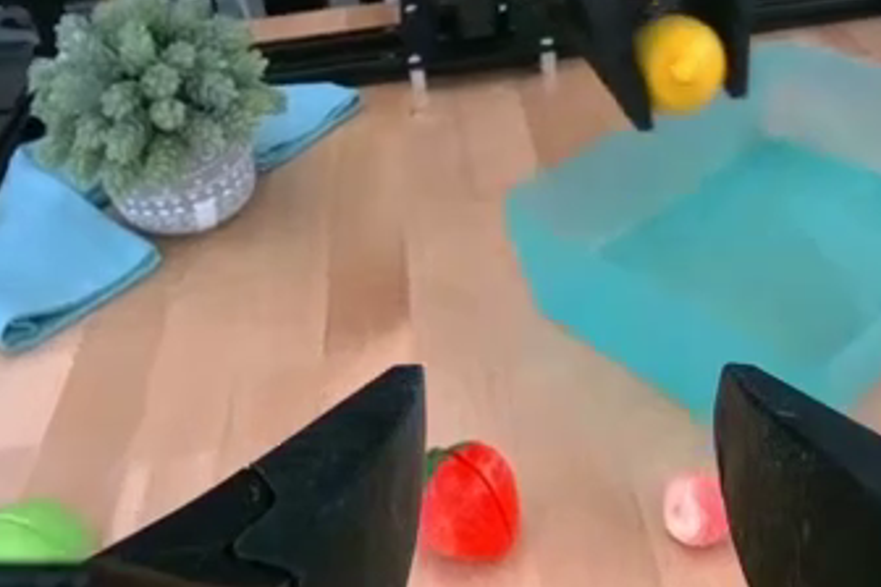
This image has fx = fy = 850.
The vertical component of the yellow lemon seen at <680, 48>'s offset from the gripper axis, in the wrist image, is 0.6 in up.
